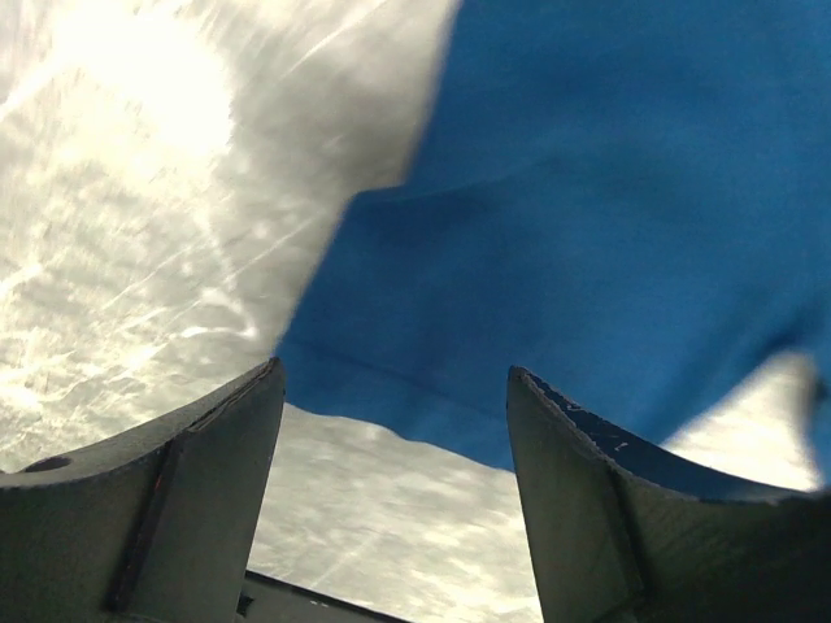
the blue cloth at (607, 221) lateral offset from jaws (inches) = right: 2.7
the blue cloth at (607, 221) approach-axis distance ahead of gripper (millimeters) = 49
